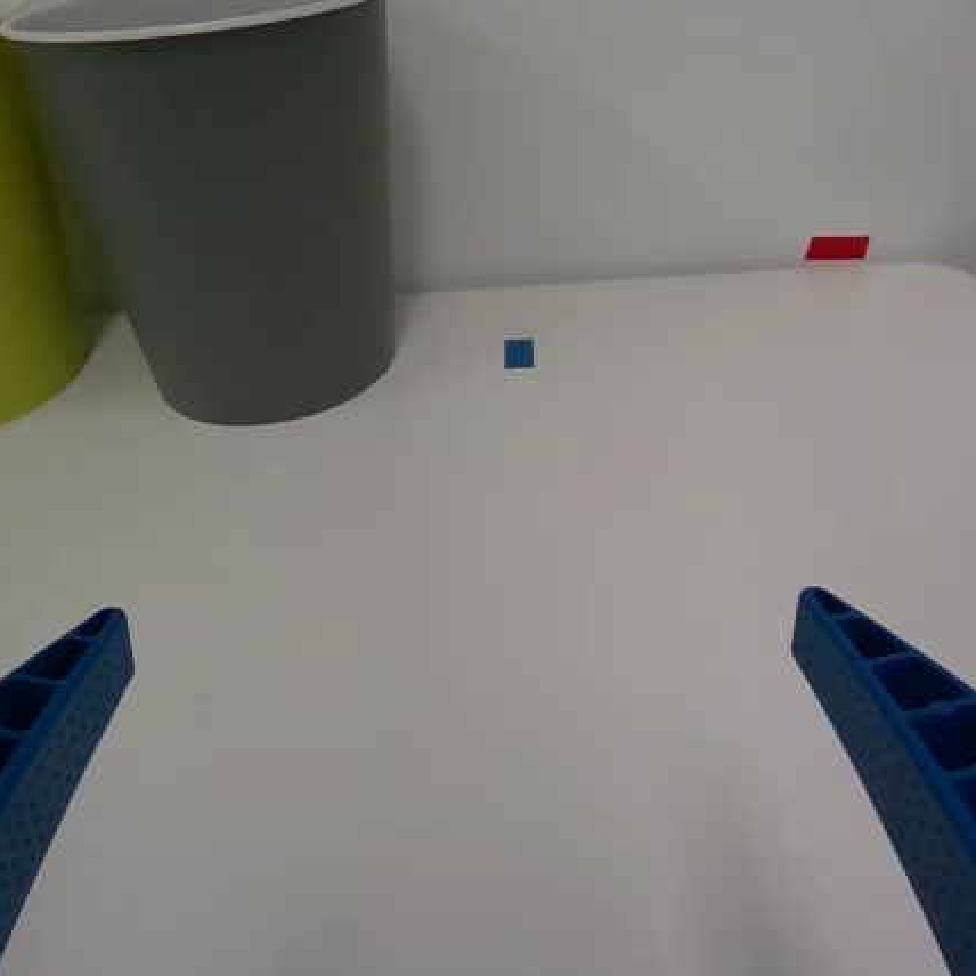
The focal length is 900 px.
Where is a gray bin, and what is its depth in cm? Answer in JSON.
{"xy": [238, 174], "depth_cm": 44.1}
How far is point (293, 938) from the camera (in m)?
0.277
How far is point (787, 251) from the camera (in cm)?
66.4
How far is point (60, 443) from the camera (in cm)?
52.8
